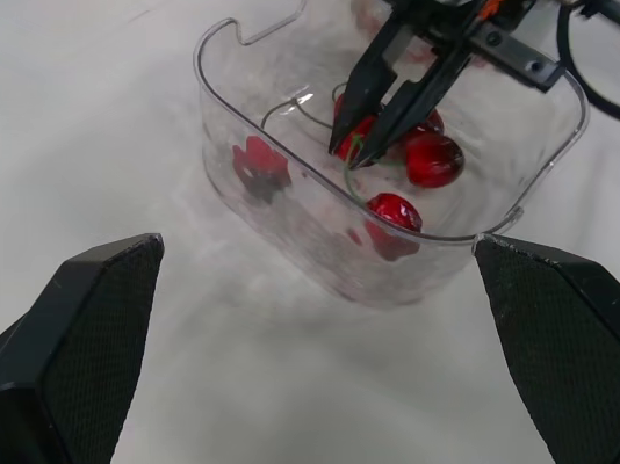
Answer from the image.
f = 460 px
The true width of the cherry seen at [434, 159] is 3.1cm.
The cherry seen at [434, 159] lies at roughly 24.4cm from the camera.
